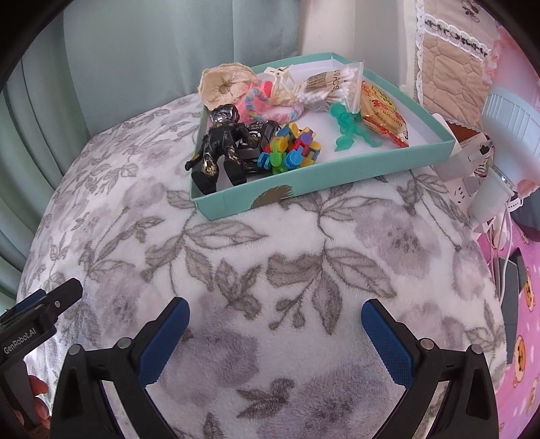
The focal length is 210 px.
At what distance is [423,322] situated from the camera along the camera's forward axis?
10.0 cm

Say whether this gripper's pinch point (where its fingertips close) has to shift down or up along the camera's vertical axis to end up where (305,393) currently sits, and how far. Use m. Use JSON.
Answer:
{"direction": "down", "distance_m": 0.048}

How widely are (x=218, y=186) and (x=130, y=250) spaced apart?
9.6 centimetres

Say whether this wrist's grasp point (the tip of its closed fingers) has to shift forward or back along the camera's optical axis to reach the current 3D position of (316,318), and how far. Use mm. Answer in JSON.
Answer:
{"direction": "back", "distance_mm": 18}

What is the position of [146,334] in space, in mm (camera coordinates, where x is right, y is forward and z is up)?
(-53, 68, -40)

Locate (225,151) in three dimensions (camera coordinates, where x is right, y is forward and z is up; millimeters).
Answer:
(-34, 135, 61)

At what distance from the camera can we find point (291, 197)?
0.160 meters

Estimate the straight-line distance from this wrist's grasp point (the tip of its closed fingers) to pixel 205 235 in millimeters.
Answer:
68

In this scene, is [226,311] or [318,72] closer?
[226,311]

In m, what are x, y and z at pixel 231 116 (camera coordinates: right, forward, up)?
(-0.037, 0.159, 0.108)

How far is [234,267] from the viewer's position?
0.133 metres

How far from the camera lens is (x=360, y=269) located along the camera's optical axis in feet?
0.408

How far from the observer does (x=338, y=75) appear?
6.20 inches

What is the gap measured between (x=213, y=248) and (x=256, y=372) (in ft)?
0.285

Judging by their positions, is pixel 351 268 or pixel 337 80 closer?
pixel 351 268

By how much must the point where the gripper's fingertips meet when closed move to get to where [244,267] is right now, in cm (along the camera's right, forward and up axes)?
(-2.0, 0.3, 1.8)

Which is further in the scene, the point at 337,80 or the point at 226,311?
the point at 337,80

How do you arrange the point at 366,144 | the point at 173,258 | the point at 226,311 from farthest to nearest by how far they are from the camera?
the point at 366,144, the point at 173,258, the point at 226,311

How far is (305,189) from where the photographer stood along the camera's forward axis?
5.77 inches

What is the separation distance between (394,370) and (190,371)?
0.355 ft

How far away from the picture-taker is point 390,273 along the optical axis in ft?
0.397

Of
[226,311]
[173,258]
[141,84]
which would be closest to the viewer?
[226,311]

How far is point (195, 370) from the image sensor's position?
0.323ft

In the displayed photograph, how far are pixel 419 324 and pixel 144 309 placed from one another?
0.610 feet

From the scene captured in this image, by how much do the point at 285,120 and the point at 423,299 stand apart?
205mm

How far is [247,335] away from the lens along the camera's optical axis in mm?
110

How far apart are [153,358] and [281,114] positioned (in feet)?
0.748
